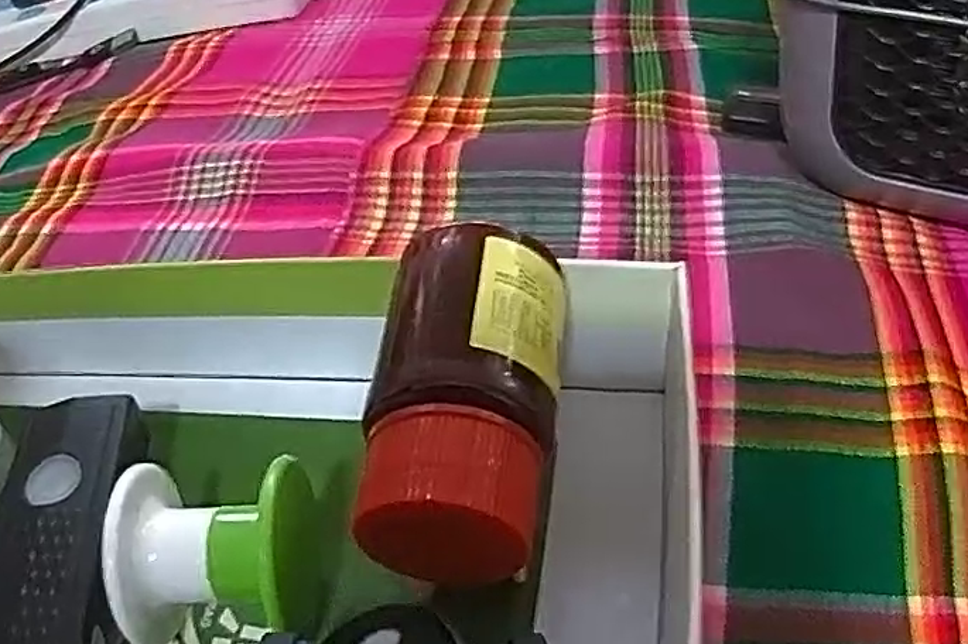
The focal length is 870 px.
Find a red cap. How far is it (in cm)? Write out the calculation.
Position in the image: (451, 479)
Endpoints: (360, 479), (538, 513)
Span in the image = sqrt((538 - 360)^2 + (513 - 479)^2) = 181 px
Physical span: about 2.6 cm
Depth = focal length * physical span / span in the image = 870 * 2.6 / 181 = 12.5 cm
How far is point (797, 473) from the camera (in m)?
0.16
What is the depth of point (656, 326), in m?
0.17
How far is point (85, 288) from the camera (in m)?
0.19
